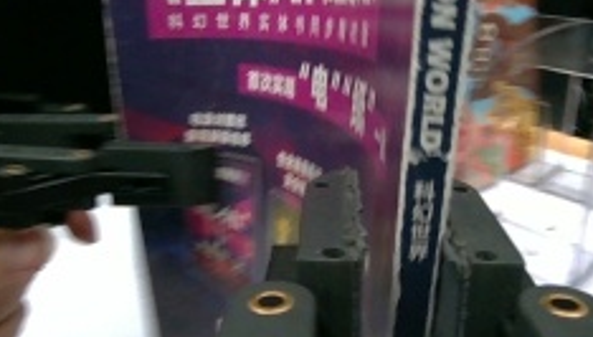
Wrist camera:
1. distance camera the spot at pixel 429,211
~7.6 cm
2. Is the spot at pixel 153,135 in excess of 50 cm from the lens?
No
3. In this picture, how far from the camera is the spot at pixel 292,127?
~17.6 cm
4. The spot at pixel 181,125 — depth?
~22.0 cm
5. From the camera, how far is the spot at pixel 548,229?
~37.1 cm
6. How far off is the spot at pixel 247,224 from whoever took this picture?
~20.7 cm
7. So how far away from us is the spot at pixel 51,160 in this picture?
~18.9 cm
